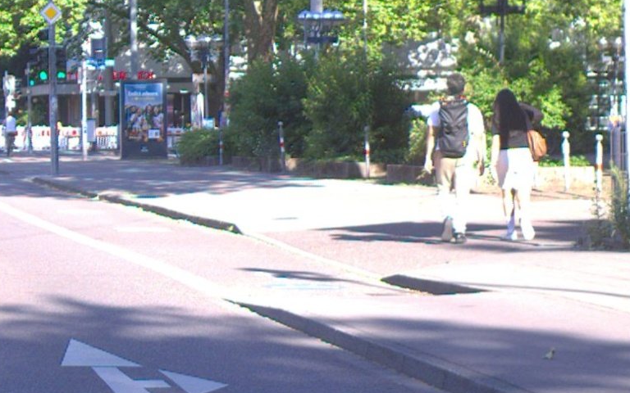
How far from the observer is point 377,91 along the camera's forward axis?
186ft

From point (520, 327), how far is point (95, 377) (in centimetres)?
322

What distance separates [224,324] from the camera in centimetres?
1903

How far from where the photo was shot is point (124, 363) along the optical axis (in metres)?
15.9

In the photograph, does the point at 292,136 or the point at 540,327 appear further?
the point at 292,136

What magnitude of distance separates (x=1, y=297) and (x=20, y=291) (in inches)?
36.5

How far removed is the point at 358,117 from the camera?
57.2m

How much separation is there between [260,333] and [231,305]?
2.27m

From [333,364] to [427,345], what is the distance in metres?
0.68

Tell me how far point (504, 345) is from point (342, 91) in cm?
4147

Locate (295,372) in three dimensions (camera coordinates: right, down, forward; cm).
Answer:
(-11, 98, 1571)

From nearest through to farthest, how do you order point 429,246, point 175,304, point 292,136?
point 175,304
point 429,246
point 292,136

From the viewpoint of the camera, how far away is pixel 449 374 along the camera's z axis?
15910 mm

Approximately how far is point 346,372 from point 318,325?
335 cm

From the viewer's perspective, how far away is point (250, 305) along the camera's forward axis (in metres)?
20.6

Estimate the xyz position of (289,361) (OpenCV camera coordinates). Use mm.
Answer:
(-145, 953, 16377)

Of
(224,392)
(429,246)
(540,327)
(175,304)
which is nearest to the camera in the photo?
(224,392)

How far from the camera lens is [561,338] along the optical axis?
16551 mm

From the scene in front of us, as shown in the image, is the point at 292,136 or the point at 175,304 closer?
the point at 175,304

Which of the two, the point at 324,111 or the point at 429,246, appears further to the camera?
the point at 324,111

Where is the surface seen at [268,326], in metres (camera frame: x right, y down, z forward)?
(-0.31, 0.86, 18.80)

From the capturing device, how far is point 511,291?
20005mm

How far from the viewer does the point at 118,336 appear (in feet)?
58.6
